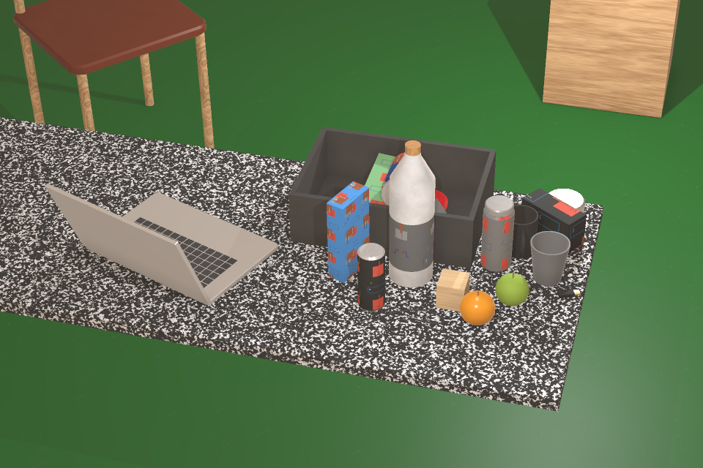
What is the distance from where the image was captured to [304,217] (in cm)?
285.9

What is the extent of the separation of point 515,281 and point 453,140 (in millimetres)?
1709

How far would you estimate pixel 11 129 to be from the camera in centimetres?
326.5

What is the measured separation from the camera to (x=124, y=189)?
306.3 cm

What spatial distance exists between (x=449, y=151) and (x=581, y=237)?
336mm

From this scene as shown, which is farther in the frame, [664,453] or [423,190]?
[664,453]

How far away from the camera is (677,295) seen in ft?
12.295

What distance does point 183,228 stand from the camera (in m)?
2.927

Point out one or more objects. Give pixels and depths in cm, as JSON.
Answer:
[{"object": "box", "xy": [557, 216], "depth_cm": 283.4}, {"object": "can", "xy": [371, 276], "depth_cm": 266.7}]

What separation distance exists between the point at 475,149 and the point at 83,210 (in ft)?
2.718

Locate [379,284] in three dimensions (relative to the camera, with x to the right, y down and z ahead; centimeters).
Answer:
(5.4, 9.6, 268.4)

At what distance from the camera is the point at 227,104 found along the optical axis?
4549 mm

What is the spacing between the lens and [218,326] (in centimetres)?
269.4

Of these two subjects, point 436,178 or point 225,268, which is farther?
point 436,178

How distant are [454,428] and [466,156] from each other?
741 mm

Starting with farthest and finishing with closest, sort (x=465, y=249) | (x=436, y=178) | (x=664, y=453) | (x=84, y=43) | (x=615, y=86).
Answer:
1. (x=615, y=86)
2. (x=84, y=43)
3. (x=664, y=453)
4. (x=436, y=178)
5. (x=465, y=249)

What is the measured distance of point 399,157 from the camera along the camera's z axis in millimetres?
2877

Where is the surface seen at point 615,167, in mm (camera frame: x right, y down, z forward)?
(798, -200, 4230)
